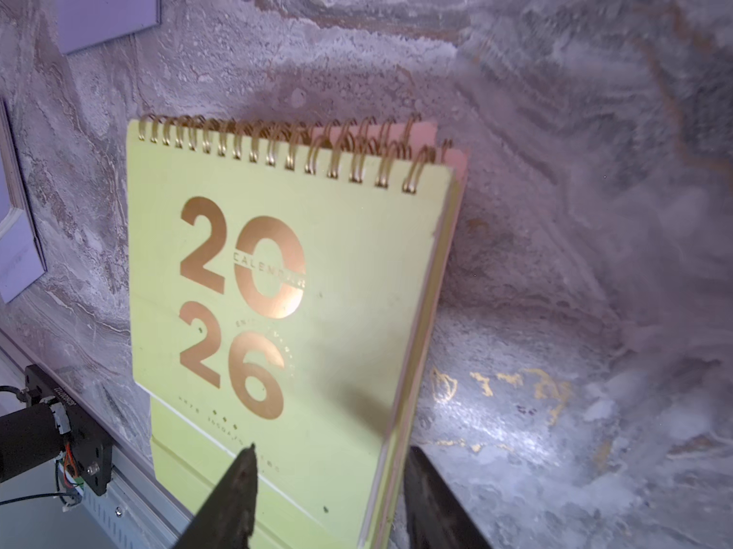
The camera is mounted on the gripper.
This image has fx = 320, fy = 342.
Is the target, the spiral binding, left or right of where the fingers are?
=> left
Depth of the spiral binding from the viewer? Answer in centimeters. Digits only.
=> 13.5
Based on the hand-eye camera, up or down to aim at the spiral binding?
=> up
